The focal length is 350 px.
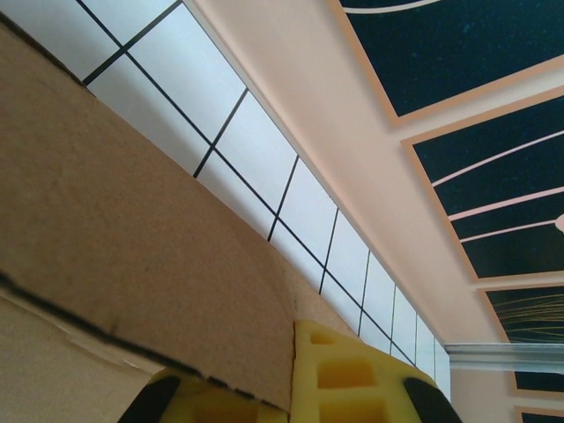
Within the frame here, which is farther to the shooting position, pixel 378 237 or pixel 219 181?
pixel 378 237

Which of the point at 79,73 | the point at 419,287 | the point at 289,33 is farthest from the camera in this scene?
the point at 419,287

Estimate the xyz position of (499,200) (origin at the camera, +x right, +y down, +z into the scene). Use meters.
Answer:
(0.285, -0.017, 0.450)

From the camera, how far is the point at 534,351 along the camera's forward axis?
2.272ft

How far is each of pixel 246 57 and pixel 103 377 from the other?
12.70 inches

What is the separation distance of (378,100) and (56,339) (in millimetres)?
362

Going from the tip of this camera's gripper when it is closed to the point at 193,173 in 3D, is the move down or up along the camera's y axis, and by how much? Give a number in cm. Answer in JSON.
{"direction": "up", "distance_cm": 6.7}

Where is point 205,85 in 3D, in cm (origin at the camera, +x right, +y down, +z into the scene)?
(-6.9, -11.8, 32.0)

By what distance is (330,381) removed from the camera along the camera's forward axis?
0.073 meters

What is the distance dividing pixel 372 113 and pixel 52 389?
37.7 cm

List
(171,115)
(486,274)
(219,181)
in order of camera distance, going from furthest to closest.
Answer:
(486,274), (219,181), (171,115)

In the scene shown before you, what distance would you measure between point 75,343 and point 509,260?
0.575 metres

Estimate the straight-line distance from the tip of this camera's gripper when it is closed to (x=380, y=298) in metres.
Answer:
0.461

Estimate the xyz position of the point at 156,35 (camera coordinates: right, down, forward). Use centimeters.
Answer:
(-10.3, -14.7, 28.6)

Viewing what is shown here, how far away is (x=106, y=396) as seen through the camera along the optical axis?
0.653ft

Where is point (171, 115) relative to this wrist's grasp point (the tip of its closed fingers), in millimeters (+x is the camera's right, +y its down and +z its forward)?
(-90, -114, 188)

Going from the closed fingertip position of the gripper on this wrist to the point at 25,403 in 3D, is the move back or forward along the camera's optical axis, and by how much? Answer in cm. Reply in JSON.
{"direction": "forward", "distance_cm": 7.7}

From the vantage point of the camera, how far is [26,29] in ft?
0.681

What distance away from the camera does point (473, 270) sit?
567 mm

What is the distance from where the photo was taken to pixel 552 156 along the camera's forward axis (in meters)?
0.385

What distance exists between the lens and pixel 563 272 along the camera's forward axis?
1.707 feet

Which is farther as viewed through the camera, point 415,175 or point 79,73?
point 415,175

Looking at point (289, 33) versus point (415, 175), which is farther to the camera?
point (415, 175)

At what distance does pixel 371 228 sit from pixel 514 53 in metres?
0.292

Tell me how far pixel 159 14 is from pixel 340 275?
34.0cm

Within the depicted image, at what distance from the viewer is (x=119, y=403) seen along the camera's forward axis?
204 mm

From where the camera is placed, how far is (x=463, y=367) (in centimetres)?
76.4
